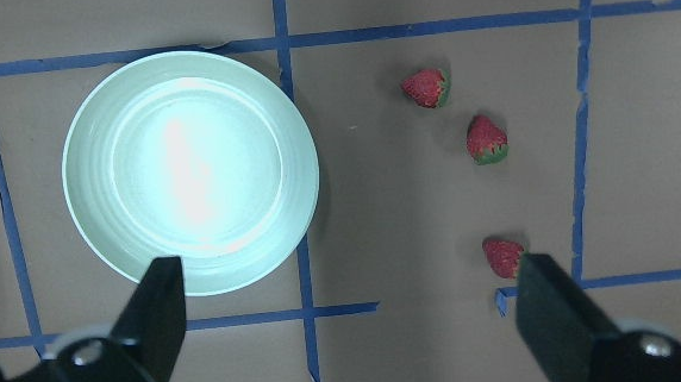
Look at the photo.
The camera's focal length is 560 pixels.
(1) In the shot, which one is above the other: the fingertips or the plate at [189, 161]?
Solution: the plate at [189, 161]
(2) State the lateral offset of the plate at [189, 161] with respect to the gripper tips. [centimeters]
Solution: left: 11.5 cm
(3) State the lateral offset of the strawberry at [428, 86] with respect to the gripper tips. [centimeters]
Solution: right: 7.2 cm
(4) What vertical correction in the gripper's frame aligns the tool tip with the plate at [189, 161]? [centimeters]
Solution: down: 4.3 cm
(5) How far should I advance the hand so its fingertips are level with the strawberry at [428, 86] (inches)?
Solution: 10.8 in
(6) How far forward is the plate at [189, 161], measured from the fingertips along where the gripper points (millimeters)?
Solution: 286 mm
